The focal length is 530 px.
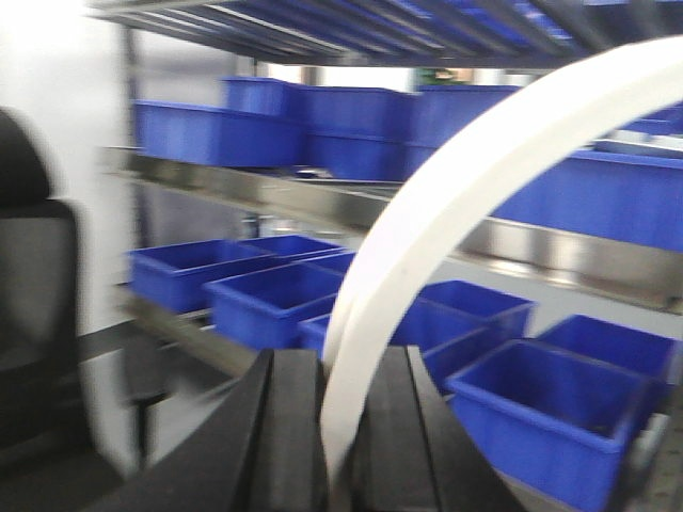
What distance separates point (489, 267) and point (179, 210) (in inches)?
72.20

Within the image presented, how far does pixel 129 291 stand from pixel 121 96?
79.0 centimetres

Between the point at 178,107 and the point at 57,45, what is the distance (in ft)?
1.858

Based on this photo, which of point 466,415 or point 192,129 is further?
point 192,129

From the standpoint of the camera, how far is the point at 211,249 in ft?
7.833

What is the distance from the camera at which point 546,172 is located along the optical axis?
94.4cm

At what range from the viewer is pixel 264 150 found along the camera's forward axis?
6.006 ft

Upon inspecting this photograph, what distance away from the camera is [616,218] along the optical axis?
942mm

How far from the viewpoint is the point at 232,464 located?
72 millimetres

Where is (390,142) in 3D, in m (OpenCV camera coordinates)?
(0.214, -0.319, 1.855)

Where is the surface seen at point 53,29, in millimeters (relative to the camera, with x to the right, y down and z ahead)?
(-929, -687, 1790)

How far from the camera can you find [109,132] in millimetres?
2134

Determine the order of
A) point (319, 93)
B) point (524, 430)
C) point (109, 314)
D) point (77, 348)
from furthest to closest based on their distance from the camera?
point (109, 314) → point (319, 93) → point (77, 348) → point (524, 430)

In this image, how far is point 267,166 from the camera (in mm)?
1861

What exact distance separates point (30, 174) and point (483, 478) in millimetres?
1177

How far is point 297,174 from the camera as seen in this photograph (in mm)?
1899

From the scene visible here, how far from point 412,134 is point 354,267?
1799mm

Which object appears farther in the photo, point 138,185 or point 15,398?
point 138,185

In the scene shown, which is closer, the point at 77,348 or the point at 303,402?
the point at 303,402

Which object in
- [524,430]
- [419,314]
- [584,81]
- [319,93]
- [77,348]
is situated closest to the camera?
[584,81]

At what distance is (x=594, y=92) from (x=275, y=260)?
219.4cm

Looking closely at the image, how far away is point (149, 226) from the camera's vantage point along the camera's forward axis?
229.5 cm

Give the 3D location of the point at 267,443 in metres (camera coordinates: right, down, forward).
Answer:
(-0.010, 0.033, 0.082)
